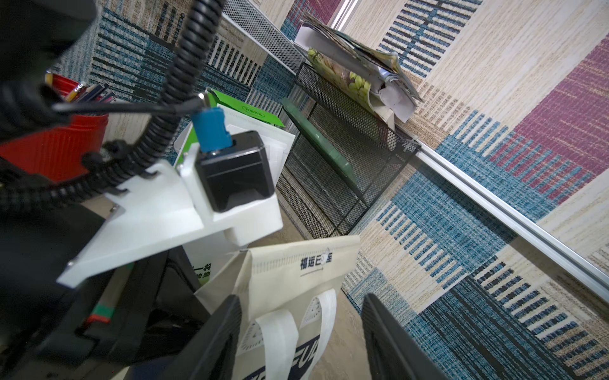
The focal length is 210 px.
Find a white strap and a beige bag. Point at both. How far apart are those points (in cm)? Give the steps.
White strap: pixel (278, 326), depth: about 12.7 cm
Beige bag: pixel (284, 280), depth: about 12.8 cm
Gap in the image plane: about 2.6 cm
Depth gap = 12.8 - 12.7 = 0.1 cm
Distance = sqrt(gap in the image plane^2 + depth gap^2) = sqrt(2.6^2 + 0.1^2) = 2.6 cm
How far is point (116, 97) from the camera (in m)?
0.449
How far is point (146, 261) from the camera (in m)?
0.112
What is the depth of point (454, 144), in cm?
47.1
